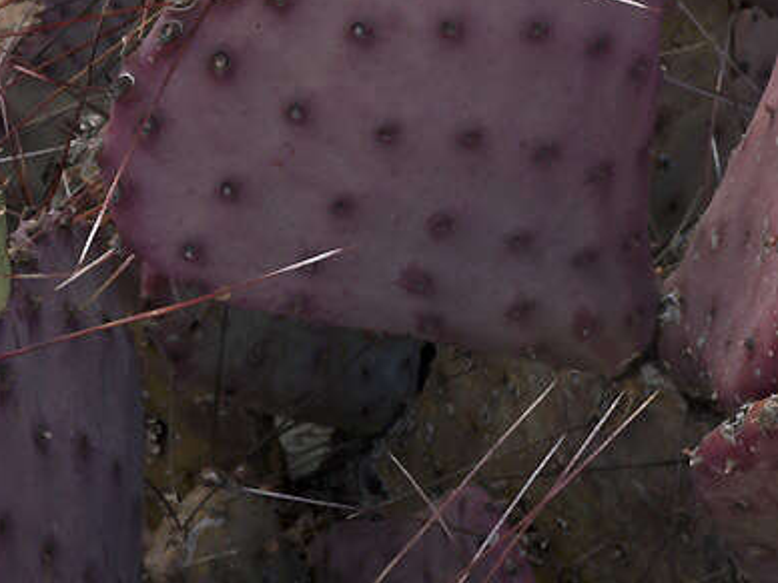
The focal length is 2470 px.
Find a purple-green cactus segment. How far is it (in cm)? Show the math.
Pixel: (418, 115)
Edge pixels: (117, 223), (658, 23)
Size in pixels = √((658 - 117)² + (223 - 23)²) = 577 px
Actual size ≈ 13.9 cm
Distance = focal length · actual size / size in pixels = 2470 · 13.9 / 577 = 59.5 cm
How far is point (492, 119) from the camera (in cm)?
59.6
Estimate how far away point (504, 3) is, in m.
0.58
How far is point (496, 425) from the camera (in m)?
0.72
